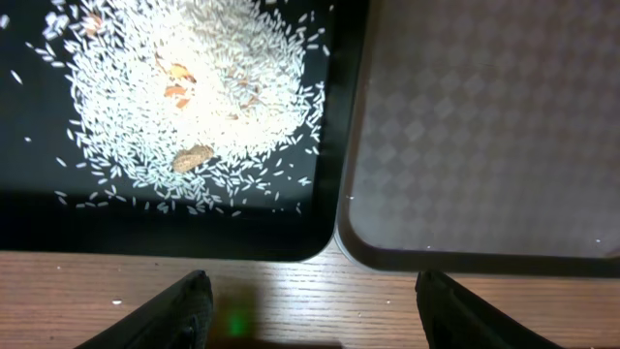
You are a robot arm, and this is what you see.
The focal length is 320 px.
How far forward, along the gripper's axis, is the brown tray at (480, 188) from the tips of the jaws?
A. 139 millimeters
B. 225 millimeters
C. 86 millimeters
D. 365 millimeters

A. 139 millimeters

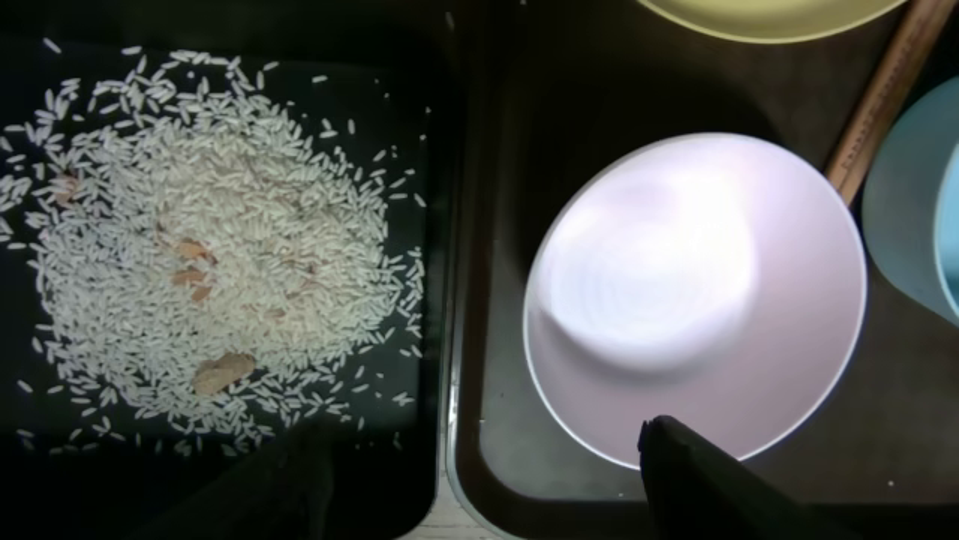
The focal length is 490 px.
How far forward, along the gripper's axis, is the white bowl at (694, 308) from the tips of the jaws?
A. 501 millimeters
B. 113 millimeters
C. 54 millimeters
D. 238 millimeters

B. 113 millimeters

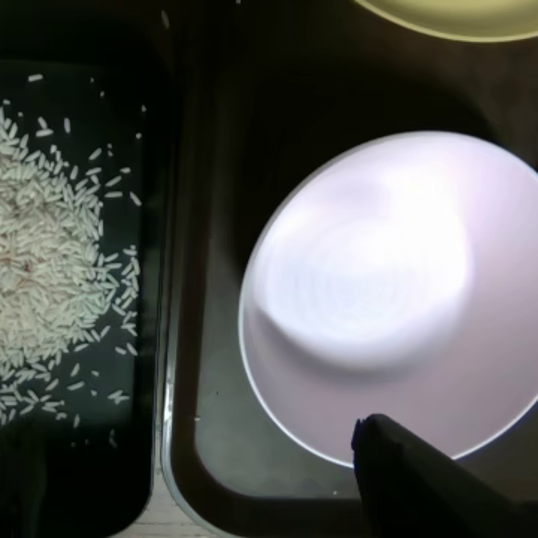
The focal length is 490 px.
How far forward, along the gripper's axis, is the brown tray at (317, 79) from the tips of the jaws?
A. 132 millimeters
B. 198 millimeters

A. 132 millimeters

